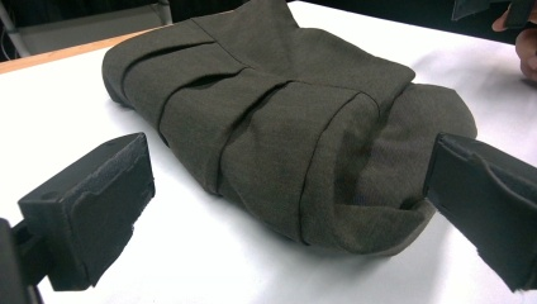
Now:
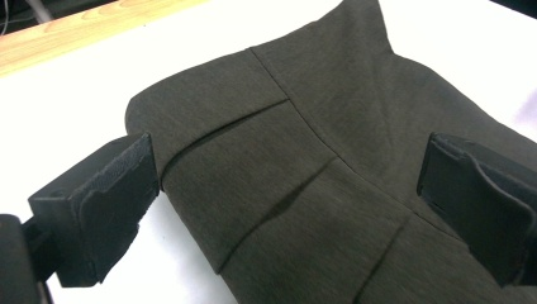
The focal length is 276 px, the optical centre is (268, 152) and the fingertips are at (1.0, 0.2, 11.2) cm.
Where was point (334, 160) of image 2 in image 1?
[246, 68]
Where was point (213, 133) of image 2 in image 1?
[159, 53]
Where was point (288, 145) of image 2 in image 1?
[212, 60]
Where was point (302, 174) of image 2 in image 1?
[220, 71]
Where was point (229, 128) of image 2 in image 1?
[171, 51]
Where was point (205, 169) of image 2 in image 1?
[152, 66]
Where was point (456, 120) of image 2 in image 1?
[344, 56]
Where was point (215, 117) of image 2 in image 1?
[162, 45]
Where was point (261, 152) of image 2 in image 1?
[192, 61]
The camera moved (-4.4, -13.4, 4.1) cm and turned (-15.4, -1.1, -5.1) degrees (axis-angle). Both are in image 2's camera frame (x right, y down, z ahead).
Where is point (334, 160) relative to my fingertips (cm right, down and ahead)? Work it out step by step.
In image 1: (246, 68)
Lens distortion: small
With the camera's turn undone = (246, 68) rotated by (15.4, 1.1, 5.1) degrees = (261, -24)
Parallax in y = -24 − 160 = -184 px
Pixels from centre = -24 − 152 = -176 px
Depth = (focal length × move down − pixels from centre × move ahead) / parallax = (276 × (-13.4) − (-176) × 4.1) / (-184) = (-3698.4 − (-721.6)) / (-184) = -2976.8 / (-184) = 16.2 cm
Right of the camera = (x − centre x) × depth / focal length = (334 − 268) × 16.2 / 276 = 3.9 cm
Down from the camera = (y − centre y) × depth / focal length = (160 − 152) × 16.2 / 276 = 0.5 cm
From the fingertips = (right, down, depth) − fingertips = (3.9, 0.5, 16.2) − (1.0, 0.2, 11.2) = (2.9, 0.3, 5.0) cm
Between the fingers? no
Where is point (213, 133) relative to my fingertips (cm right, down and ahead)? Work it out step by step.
In image 1: (159, 53)
Lens distortion: small
With the camera's turn undone = (159, 53) rotated by (15.4, 1.1, 5.1) degrees = (163, -52)
Parallax in y = -52 − 133 = -185 px
Pixels from centre = -52 − 152 = -204 px
Depth = (focal length × move down − pixels from centre × move ahead) / parallax = (276 × (-13.4) − (-204) × 4.1) / (-185) = (-3698.4 − (-836.4)) / (-185) = -2862 / (-185) = 15.5 cm
Right of the camera = (x − centre x) × depth / focal length = (213 − 268) × 15.5 / 276 = -3.1 cm
Down from the camera = (y − centre y) × depth / focal length = (133 − 152) × 15.5 / 276 = -1.1 cm
From the fingertips = (right, down, depth) − fingertips = (-3.1, -1.1, 15.5) − (1.0, 0.2, 11.2) = (-4.1, -1.3, 4.3) cm
Between the fingers? no
